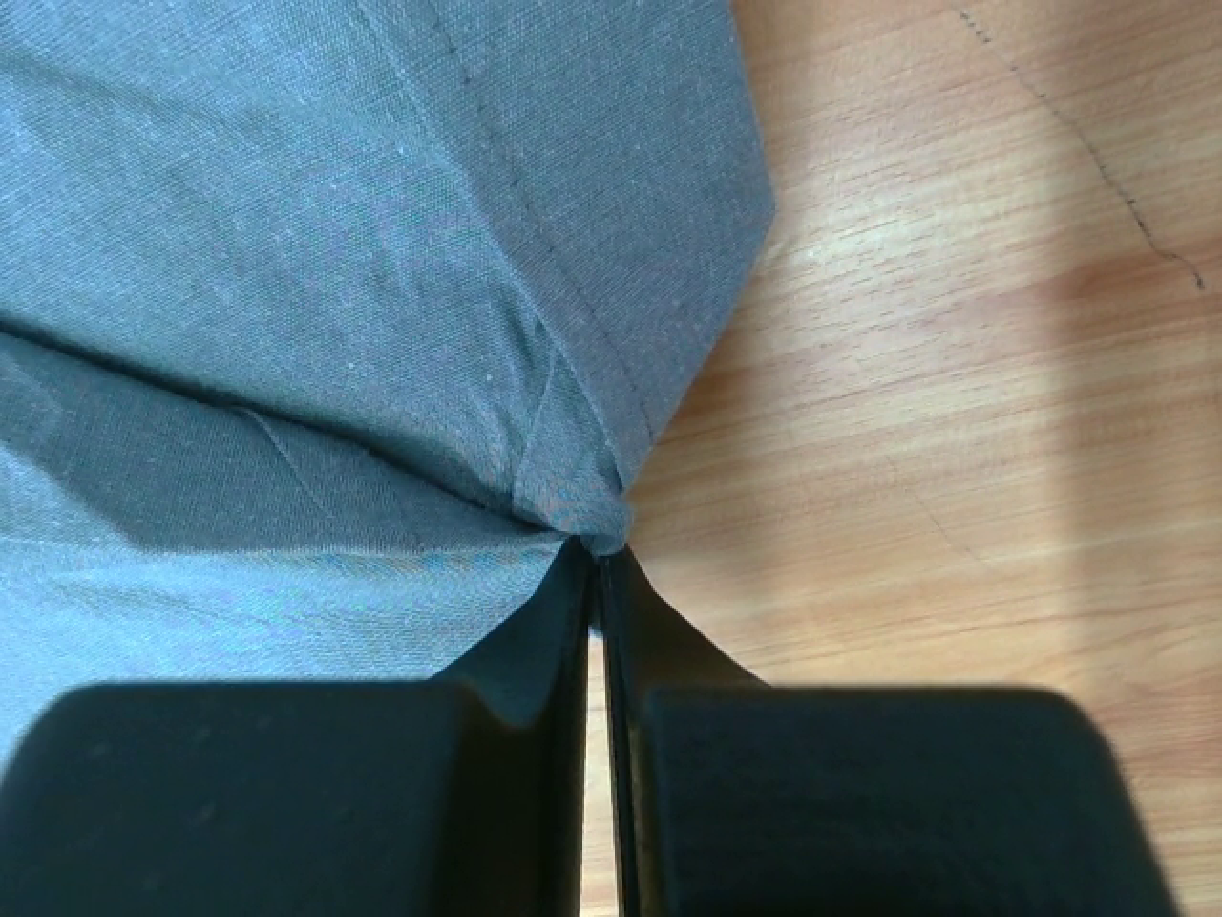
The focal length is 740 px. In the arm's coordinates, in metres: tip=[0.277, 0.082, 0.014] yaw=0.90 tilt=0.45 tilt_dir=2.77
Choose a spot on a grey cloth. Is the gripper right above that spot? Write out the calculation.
Grey cloth: at (371, 277)
Where the gripper would land: (597, 556)
Offset right in the picture ≈ -0.039 m
Offset up in the picture ≈ 0.054 m
Picture right, in the arm's axes = (cos(yaw), sin(yaw)) = (cos(0.90), sin(0.90)) = (0.622, 0.783)
Picture up, in the arm's axes = (-sin(yaw), cos(yaw)) = (-0.783, 0.622)
Move = offset right × picture right + offset up × picture up = -0.039 × (0.622, 0.783) + 0.054 × (-0.783, 0.622) = (-0.067, 0.003) m
Target = tip + move = (0.277, 0.082) + (-0.067, 0.003) = (0.210, 0.085) m
Length of the move = √((-0.067)² + 0.003²) = 0.067 m
Lined up (within 0.02 m)? 0.067 ≥ 0.02, so no
